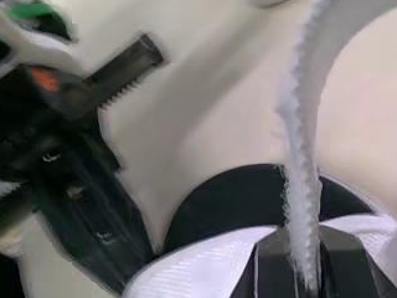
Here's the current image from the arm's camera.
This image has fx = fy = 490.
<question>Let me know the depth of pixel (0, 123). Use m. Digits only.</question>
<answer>0.190</answer>
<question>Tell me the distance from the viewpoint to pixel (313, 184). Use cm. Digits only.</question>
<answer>7.5</answer>
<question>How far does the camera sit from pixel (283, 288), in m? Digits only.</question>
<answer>0.069</answer>
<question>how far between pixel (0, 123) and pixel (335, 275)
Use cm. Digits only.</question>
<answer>15.4</answer>
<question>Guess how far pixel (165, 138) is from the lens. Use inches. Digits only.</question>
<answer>10.3</answer>
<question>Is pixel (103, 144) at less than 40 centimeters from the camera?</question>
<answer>Yep.</answer>
